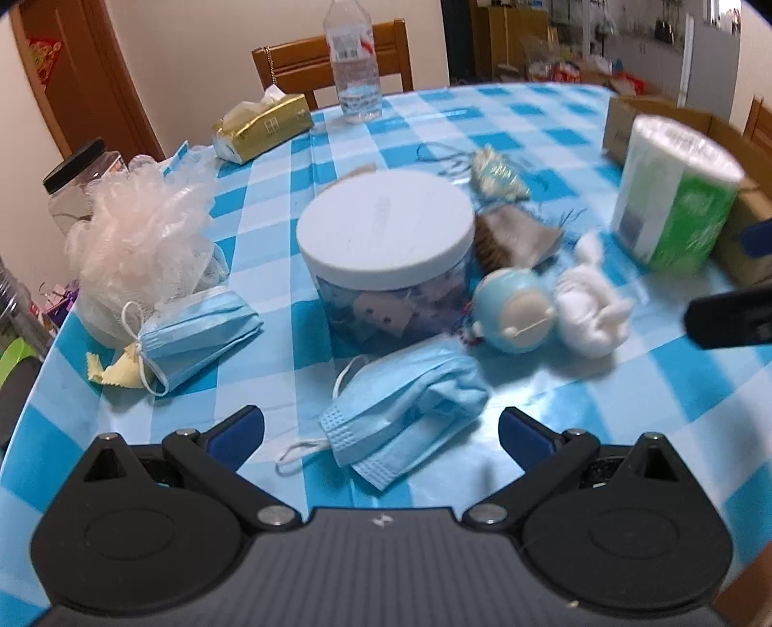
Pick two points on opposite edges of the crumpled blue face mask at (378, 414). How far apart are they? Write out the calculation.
Actual span ≈ 5.2 cm
Opposite edges: (351, 379), (417, 464)
Span in the image = √((417 - 351)² + (464 - 379)²) = 108 px
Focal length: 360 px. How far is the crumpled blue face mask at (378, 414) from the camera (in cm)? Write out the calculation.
Depth = focal length · actual span / span in the image = 360 · 5.2 / 108 = 17.3 cm
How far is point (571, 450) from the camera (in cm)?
7.8
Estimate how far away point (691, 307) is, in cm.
19.3
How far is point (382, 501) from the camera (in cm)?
15.8
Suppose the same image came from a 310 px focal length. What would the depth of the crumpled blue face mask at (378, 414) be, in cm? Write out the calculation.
Depth = focal length · actual span / span in the image = 310 · 5.2 / 108 = 14.9 cm
